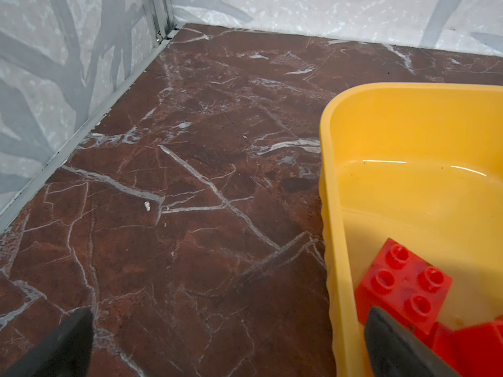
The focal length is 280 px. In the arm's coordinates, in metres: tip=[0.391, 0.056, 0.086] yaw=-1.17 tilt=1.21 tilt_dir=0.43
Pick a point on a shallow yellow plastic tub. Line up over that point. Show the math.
Shallow yellow plastic tub: pixel (481, 173)
Going straight down, the gripper lands at: (234, 368)
Offset right in the image ~ 0.190 m
Offset up in the image ~ 0.111 m
Image right, in the arm's axes = (cos(yaw), sin(yaw)) = (cos(-1.17), sin(-1.17)) = (0.390, -0.921)
Image up, in the arm's axes = (-sin(yaw), cos(yaw)) = (0.921, 0.390)
Move = offset right * image right + offset up * image up = 0.190 * (0.390, -0.921) + 0.111 * (0.921, 0.390) = (0.176, -0.132) m
Goal = tip + move = (0.391, 0.056) + (0.176, -0.132) = (0.567, -0.076) m
Length of the move = sqrt(0.176**2 + (-0.132)**2) = 0.220 m
Already lined up (within 0.02 m)? 0.220 >= 0.02, so no
